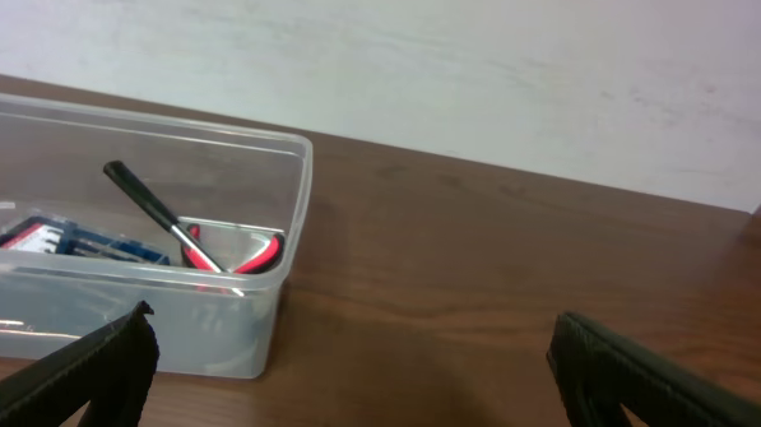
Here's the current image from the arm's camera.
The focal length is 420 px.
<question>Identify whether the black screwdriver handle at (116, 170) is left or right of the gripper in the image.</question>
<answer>The answer is left.</answer>
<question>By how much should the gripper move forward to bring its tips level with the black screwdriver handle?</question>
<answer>Roughly 233 mm.</answer>
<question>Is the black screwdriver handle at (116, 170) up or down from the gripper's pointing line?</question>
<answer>The gripper should go down.</answer>
